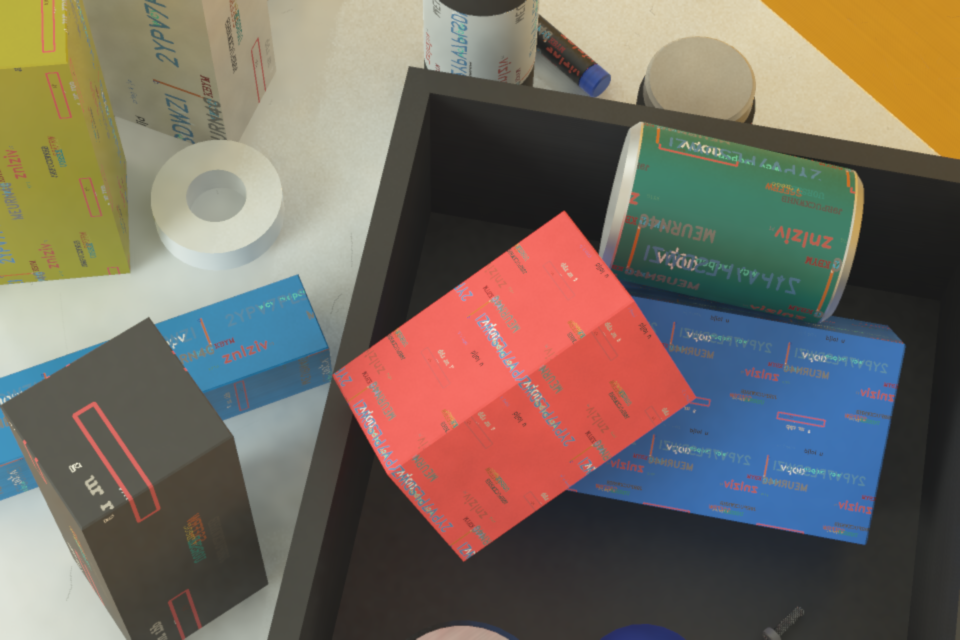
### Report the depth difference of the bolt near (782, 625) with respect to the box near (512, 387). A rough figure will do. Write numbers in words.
Fourteen centimetres.

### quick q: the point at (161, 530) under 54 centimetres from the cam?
No.

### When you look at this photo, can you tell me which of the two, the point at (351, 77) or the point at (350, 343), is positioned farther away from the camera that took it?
The point at (351, 77).

